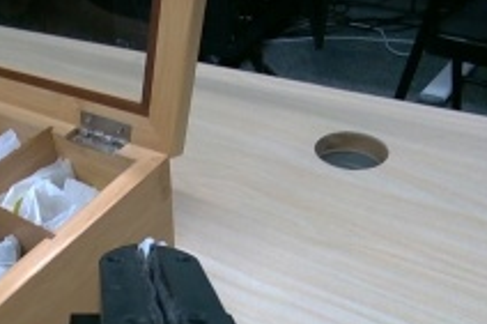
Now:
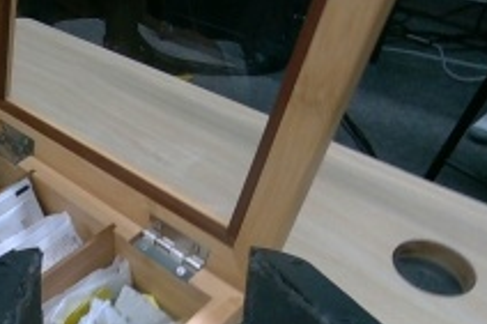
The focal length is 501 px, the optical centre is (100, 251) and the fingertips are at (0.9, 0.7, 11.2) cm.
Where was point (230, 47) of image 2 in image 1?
out of view
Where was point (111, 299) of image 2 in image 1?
[55, 184]
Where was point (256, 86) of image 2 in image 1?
out of view
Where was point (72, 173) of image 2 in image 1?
[13, 98]
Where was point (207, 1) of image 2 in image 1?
out of view
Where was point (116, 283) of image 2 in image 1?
[59, 175]
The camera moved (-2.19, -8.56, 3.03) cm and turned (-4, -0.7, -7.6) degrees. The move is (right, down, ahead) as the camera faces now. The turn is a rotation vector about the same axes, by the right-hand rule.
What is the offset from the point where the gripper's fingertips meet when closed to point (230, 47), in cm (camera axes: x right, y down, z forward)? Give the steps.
Same point in image 1: out of view, so can't triangulate
Depth ≈ 21.3 cm
Right of the camera = (x − centre x) × depth / focal length = (230 − 100) × 21.3 / 501 = 5.5 cm
Down from the camera = (y − centre y) × depth / focal length = (47 − 251) × 21.3 / 501 = -8.7 cm
Offset = (right, down, depth) − fingertips = (5.5, -8.7, 21.3) − (0.9, 0.7, 11.2) = (4.6, -9.4, 10.1) cm
Is that point where the fingertips would close? no
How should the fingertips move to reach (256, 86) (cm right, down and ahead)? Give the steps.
Same point in image 1: out of view, so can't triangulate
Depth ≈ 21.0 cm
Right of the camera = (x − centre x) × depth / focal length = (256 − 100) × 21.0 / 501 = 6.5 cm
Down from the camera = (y − centre y) × depth / focal length = (86 − 251) × 21.0 / 501 = -6.9 cm
Offset = (right, down, depth) − fingertips = (6.5, -6.9, 21.0) − (0.9, 0.7, 11.2) = (5.6, -7.6, 9.8) cm
Is that point where the fingertips would close? no
